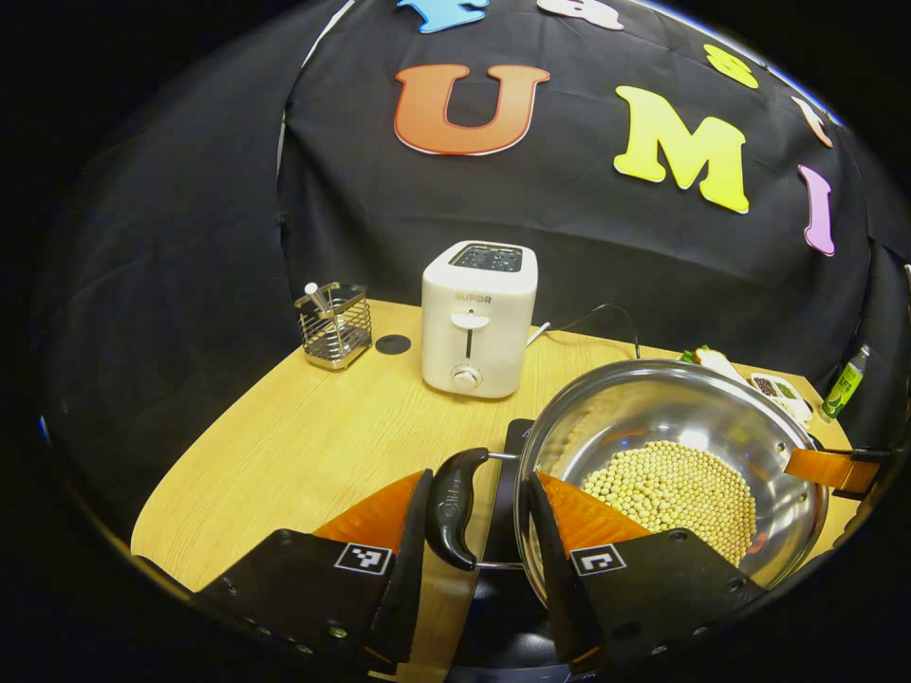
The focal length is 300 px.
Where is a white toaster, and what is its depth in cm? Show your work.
Position in the image: (481, 278)
Endpoints: (422, 312), (528, 324)
Span in the image = √((528 - 422)² + (324 - 312)²) = 107 px
True span ≈ 10.6 cm
Depth = focal length · true span / span in the image = 300 · 10.6 / 107 = 29.7 cm
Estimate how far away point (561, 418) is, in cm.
17.5
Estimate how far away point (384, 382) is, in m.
0.347
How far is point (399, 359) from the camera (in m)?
0.393
